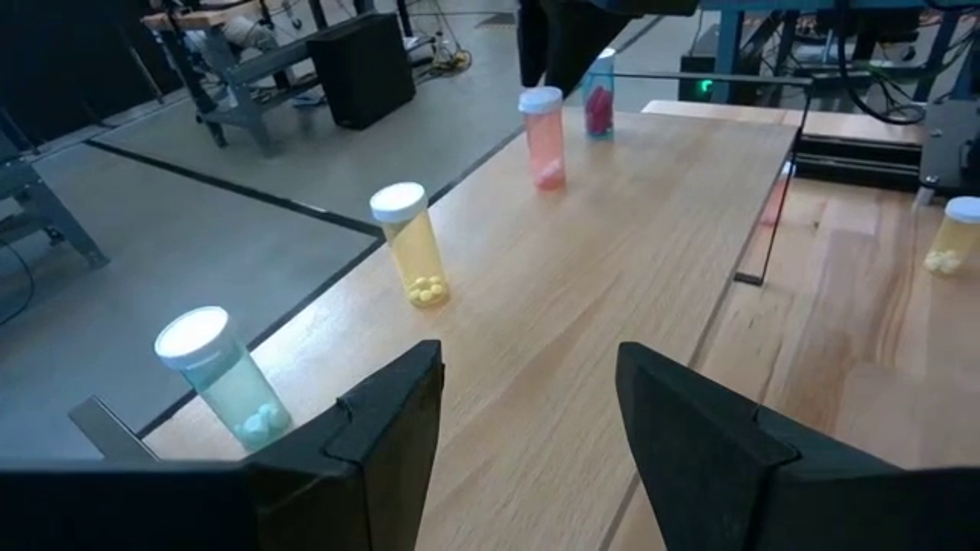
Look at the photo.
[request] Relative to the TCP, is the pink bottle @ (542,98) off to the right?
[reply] Yes.
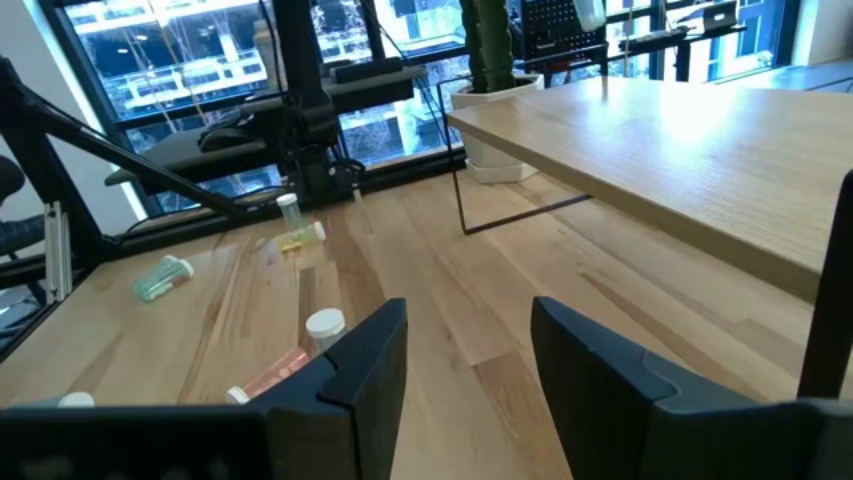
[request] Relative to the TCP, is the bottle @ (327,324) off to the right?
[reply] No.
